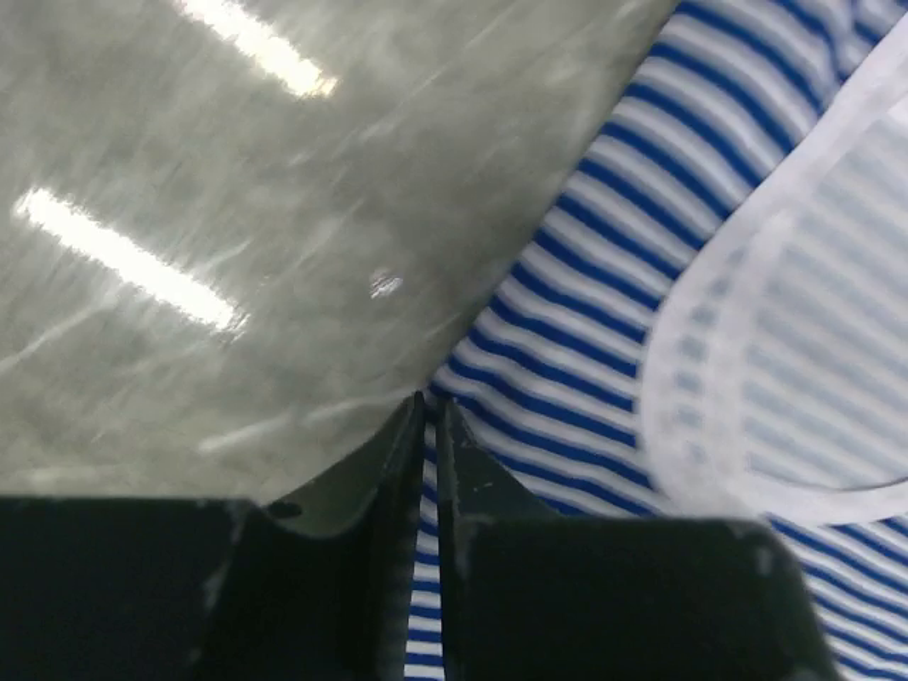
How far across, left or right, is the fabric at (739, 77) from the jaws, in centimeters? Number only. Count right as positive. 7.6
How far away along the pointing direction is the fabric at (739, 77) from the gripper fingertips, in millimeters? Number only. 57
